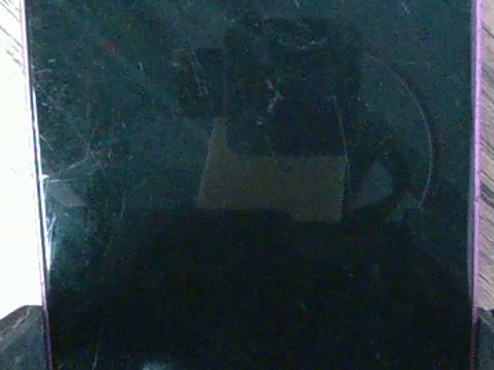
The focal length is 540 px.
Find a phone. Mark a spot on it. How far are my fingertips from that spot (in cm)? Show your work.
Where the fingertips would meet: pixel (261, 340), depth ≈ 9.5 cm
Phone: pixel (253, 71), depth ≈ 8.4 cm
Ahead = object depth - fingertip depth = 8.4 - 9.5 = -1.1 cm
Right of the fingertips ≈ -0.1 cm
Down from the fingertips ≈ -4.6 cm
Total distance = √(ahead² + right² + down²) = √((-1.1)² + (-0.1)² + (-4.6)²) = 4.7 cm
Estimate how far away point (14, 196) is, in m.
0.096
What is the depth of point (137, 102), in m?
0.086
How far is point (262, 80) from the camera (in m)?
0.085
